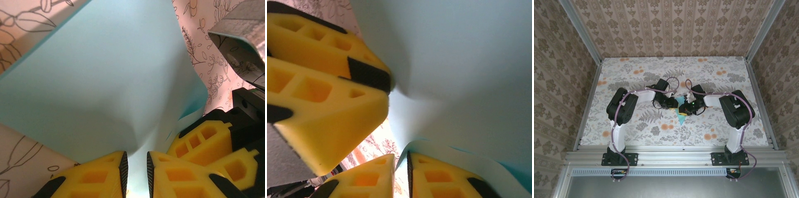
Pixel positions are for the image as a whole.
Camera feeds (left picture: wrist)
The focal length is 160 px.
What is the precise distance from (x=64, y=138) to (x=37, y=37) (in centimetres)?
4.1

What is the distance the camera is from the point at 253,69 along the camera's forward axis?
85 mm

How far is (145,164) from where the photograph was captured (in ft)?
0.37

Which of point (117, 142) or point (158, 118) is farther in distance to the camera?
point (158, 118)

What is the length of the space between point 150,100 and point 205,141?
49 mm

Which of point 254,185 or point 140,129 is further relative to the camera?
point 140,129

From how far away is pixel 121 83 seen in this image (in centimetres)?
8.2

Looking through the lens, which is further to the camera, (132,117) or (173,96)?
(173,96)

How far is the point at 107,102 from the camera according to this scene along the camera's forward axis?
7.9cm

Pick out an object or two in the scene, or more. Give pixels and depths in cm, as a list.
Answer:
- paper (103, 82): 7.5 cm

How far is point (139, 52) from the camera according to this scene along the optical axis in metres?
0.09

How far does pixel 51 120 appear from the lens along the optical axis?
63mm

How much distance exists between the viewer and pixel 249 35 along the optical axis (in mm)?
63

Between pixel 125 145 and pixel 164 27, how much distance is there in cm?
7.3

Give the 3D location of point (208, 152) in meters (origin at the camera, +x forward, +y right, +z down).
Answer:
(0.108, 0.050, 0.036)

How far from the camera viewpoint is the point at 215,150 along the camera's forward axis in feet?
0.36

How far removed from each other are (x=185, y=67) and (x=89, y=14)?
0.08m

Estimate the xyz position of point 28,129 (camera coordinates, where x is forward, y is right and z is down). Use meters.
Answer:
(0.058, -0.038, 0.011)
